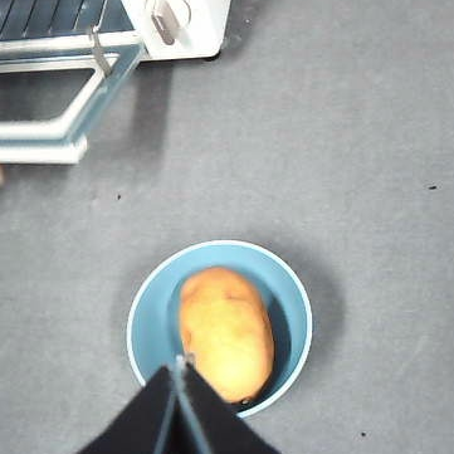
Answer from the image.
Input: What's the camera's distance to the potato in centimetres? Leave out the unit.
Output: 34.9
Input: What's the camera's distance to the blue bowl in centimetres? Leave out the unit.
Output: 37.1
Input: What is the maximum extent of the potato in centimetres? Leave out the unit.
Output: 9.2
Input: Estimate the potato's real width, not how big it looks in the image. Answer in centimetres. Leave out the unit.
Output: 5.8
